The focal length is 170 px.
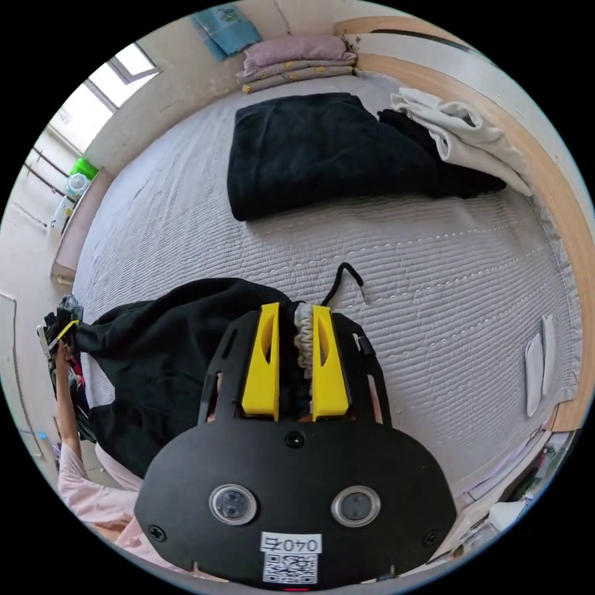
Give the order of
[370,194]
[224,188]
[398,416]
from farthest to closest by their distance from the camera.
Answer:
[224,188] > [370,194] > [398,416]

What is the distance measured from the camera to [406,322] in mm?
208

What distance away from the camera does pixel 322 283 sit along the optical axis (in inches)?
9.58

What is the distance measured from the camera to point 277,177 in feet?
0.749

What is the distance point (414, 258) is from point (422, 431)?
0.254 m

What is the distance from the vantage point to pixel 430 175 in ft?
0.578

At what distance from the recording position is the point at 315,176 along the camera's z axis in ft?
0.712

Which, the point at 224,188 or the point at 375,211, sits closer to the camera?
the point at 375,211

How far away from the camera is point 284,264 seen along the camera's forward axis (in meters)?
0.261

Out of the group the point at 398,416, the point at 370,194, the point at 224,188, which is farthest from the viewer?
the point at 224,188

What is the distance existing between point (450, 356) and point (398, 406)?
102 mm

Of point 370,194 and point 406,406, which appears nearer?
point 406,406

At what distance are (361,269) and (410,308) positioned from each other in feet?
0.294

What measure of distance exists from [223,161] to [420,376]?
2.203 feet

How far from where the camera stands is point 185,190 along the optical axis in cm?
38.8

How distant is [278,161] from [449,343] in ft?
1.263

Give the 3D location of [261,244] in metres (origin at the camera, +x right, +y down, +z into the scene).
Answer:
(-0.064, -0.101, 0.278)

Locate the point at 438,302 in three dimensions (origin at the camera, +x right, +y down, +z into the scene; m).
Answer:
(0.199, -0.004, 0.203)

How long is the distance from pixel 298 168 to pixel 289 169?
1.5cm

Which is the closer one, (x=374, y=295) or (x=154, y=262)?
(x=374, y=295)

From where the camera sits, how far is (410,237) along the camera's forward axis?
0.754ft

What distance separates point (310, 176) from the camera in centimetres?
21.8

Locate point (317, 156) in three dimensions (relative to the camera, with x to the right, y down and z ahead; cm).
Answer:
(2.8, -23.6, 21.8)
